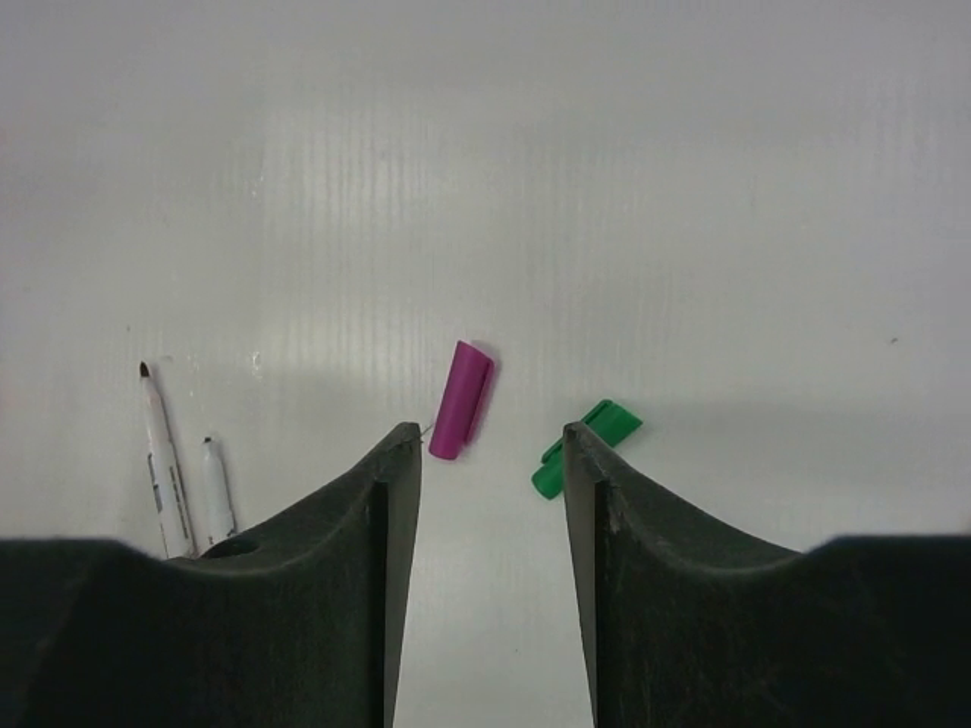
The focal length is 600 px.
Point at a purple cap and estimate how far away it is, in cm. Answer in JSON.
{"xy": [471, 375], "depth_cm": 20.9}
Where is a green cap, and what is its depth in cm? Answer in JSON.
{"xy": [609, 417], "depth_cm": 19.7}
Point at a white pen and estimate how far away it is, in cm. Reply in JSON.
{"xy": [163, 466], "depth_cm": 24.3}
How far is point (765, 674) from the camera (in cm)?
4.4
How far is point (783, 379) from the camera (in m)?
0.191
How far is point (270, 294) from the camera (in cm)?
23.6
